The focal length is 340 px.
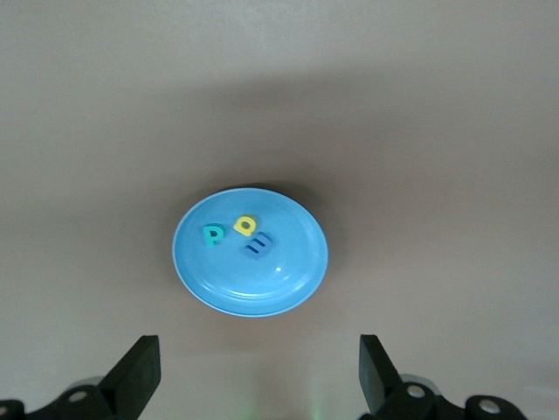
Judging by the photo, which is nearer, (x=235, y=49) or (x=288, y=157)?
(x=235, y=49)

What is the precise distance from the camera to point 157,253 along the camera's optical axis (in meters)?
0.458

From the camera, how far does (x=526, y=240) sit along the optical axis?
17.93 inches

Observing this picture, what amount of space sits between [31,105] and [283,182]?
292mm

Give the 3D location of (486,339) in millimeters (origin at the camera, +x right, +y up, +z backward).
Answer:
(330, -204, -543)

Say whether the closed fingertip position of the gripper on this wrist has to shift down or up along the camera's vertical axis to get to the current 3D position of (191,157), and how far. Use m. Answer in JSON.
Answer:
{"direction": "up", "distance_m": 0.128}

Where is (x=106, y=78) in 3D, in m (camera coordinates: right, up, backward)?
(-0.187, 0.143, -0.356)

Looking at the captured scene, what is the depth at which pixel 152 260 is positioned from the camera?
18.23 inches

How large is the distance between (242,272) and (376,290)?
0.196 metres

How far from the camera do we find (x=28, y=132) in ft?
1.249

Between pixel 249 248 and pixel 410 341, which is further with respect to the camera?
pixel 410 341

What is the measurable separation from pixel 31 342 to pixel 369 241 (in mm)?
547

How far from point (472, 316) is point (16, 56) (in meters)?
0.673

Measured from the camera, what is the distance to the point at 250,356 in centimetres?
55.3

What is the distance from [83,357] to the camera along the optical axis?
0.550m

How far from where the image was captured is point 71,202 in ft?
1.382

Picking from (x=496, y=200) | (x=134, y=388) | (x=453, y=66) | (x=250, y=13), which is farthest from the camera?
(x=496, y=200)

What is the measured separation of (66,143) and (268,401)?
0.525 m

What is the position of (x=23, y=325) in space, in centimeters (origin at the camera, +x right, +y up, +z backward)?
(-39.9, -17.2, -51.6)

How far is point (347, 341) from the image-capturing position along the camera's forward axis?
541 mm

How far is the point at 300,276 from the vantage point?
18.30 inches

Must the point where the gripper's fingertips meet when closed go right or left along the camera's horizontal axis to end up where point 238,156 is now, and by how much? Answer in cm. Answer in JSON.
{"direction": "left", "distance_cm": 4.0}

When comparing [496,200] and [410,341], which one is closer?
[496,200]

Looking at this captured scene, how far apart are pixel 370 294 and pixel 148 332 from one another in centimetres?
34.6

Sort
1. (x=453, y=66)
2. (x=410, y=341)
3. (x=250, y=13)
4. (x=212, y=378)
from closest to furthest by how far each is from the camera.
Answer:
(x=250, y=13)
(x=453, y=66)
(x=410, y=341)
(x=212, y=378)

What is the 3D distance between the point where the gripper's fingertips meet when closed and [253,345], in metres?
0.407

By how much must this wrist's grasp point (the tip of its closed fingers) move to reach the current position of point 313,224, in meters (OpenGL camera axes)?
(0.048, 0.049, -0.254)
